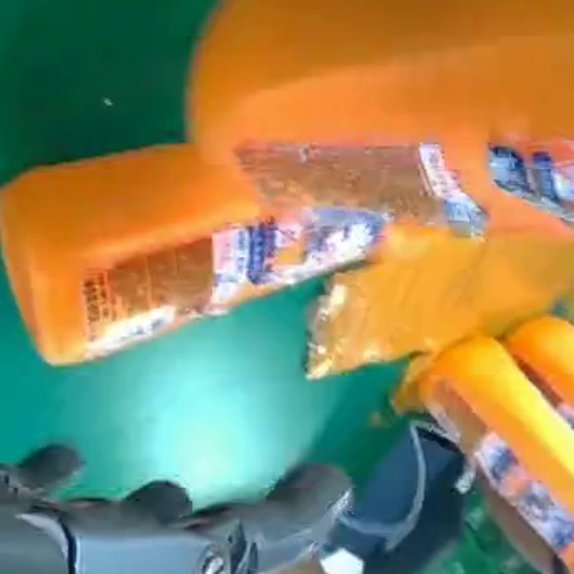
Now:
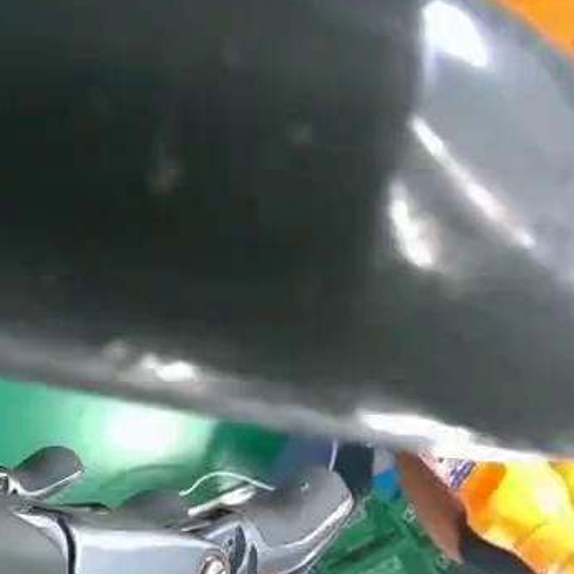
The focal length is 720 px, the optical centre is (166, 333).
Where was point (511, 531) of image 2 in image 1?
out of view
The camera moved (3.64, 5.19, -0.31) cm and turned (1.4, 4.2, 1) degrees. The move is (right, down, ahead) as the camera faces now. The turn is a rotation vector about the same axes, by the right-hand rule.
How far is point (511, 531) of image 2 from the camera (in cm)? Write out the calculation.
Same point in image 1: out of view, so can't triangulate
Depth by eye ≈ 55.1 cm
